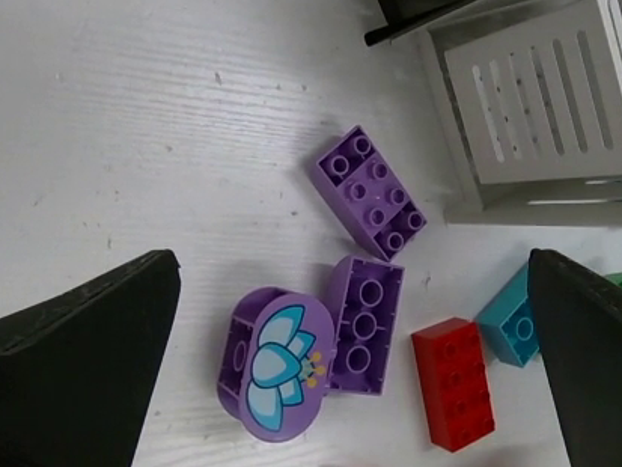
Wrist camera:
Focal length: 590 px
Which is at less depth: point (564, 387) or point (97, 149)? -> Point (564, 387) is the nearer one.
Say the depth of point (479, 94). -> I'd estimate 28.7 centimeters.
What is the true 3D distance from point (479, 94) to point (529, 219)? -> Roughly 6.7 centimeters.
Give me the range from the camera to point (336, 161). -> Somewhere near 28.3 centimeters.
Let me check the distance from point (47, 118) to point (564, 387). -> It's about 21.7 centimeters.
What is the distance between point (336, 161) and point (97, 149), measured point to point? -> They're about 10.5 centimeters apart.
